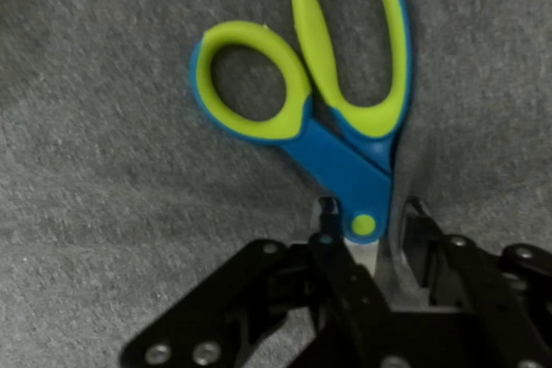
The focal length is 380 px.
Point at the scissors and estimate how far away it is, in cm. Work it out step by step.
Location: (348, 164)
Endpoints: (210, 118), (403, 118)
Span in the image = 403 - 210 = 193 px
Physical span ≈ 7.6 cm
Depth = focal length × physical span / span in the image = 380 × 7.6 / 193 = 15.0 cm
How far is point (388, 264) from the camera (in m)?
0.18
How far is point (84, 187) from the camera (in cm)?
17.2
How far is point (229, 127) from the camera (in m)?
0.15
